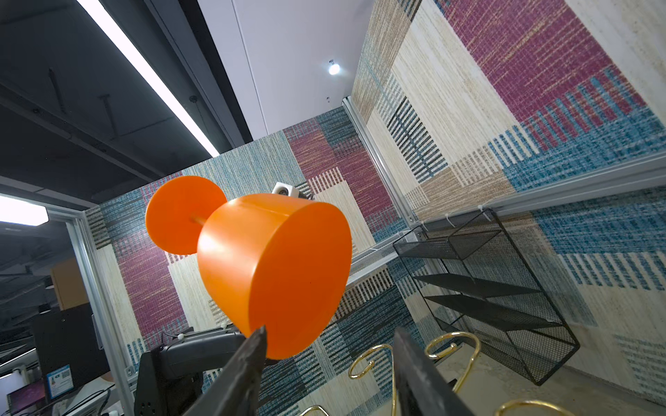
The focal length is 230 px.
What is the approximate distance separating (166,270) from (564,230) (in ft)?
3.435

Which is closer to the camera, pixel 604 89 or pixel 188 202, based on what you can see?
pixel 188 202

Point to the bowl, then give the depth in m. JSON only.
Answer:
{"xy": [274, 266], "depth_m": 0.111}

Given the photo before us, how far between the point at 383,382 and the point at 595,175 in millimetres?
784

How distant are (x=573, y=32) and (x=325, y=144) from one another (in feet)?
2.337

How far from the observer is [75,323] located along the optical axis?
2.456ft

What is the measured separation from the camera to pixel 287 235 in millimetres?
113

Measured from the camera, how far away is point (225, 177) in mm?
855

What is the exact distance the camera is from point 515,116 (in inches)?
16.63

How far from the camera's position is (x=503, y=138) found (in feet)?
1.512

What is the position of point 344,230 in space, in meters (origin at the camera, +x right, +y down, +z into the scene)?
(0.010, 0.015, 0.150)

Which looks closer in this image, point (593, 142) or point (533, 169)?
point (593, 142)

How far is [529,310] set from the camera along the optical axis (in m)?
0.569

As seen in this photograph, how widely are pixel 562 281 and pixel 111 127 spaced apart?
4031mm

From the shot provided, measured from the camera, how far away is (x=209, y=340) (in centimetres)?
37.9

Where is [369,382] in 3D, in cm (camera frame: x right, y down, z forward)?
(13.6, 55.6, 78.5)

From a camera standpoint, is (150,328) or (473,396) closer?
(473,396)

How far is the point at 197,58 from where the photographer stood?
2.244 m
